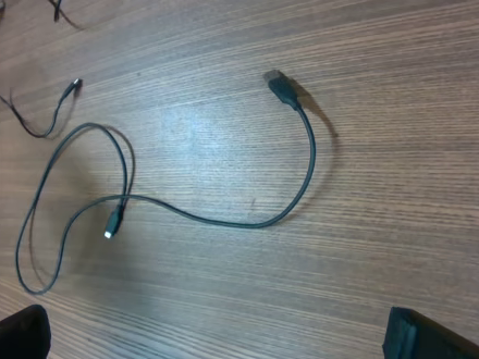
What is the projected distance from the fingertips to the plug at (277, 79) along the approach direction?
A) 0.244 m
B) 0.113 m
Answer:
A
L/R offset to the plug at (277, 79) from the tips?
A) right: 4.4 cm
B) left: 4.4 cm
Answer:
A
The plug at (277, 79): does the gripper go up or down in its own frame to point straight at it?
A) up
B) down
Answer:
A
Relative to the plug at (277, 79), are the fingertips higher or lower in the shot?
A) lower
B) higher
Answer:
A
